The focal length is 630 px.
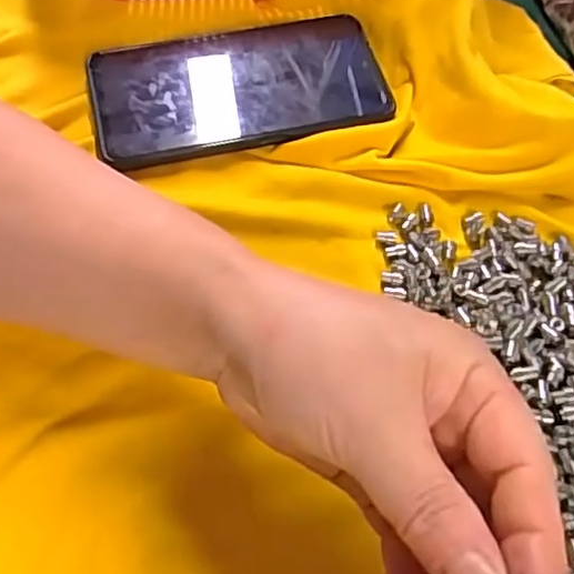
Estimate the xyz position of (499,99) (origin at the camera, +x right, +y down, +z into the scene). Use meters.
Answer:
(0.111, -0.101, 0.342)

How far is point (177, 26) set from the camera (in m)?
0.350

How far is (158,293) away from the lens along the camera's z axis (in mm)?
216

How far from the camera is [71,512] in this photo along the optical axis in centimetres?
24.6

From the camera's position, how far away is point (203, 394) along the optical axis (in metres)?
0.276

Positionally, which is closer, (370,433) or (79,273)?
(370,433)

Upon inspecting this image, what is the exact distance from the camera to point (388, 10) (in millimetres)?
365

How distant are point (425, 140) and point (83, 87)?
0.196 meters

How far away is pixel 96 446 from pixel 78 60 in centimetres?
21.4

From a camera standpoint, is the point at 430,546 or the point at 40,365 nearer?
the point at 430,546

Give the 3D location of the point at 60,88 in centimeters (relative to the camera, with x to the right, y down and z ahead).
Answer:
(-12.9, -11.3, 33.6)

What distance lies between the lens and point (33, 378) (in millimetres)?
267

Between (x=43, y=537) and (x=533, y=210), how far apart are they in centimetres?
27.6

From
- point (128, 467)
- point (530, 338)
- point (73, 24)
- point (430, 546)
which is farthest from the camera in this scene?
point (73, 24)

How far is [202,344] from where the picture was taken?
21.7 centimetres

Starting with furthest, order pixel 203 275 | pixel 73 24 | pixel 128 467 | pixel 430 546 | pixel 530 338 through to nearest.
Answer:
pixel 73 24 → pixel 530 338 → pixel 128 467 → pixel 203 275 → pixel 430 546

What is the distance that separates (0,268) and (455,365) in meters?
0.159

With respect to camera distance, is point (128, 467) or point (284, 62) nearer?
point (128, 467)

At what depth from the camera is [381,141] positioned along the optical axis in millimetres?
345

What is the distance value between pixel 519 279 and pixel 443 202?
0.052 meters

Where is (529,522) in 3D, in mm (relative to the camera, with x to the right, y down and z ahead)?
(59, 57, 180)

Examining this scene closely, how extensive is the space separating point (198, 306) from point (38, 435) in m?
0.098

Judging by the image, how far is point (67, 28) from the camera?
34.7cm
